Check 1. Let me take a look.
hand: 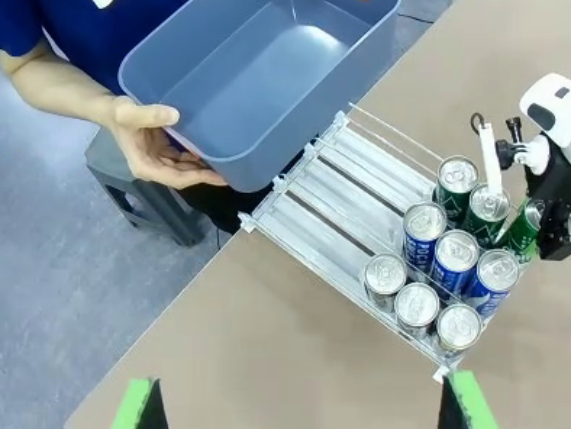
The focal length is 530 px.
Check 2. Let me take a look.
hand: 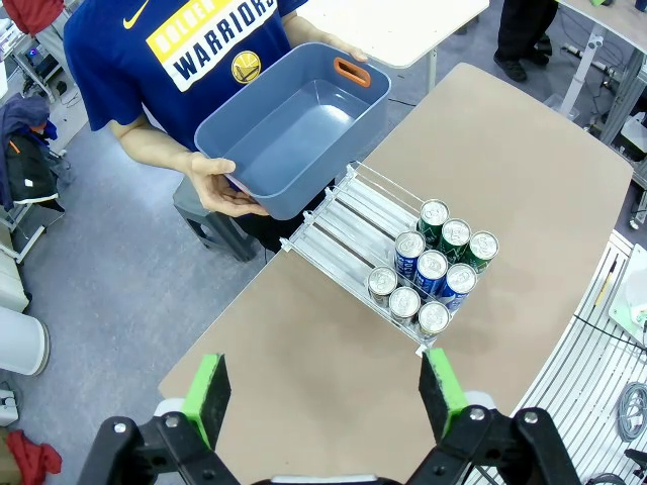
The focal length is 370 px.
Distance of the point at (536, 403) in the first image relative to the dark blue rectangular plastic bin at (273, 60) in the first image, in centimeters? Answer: 56.7 cm
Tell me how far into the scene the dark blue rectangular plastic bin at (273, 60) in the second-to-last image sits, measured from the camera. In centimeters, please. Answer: 62.1 cm
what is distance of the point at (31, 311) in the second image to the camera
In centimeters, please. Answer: 190.5 cm
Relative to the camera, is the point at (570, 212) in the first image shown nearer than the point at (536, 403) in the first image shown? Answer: yes
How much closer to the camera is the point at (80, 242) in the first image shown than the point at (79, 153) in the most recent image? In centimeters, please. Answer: 52.2 cm
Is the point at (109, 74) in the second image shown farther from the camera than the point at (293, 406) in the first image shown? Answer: no
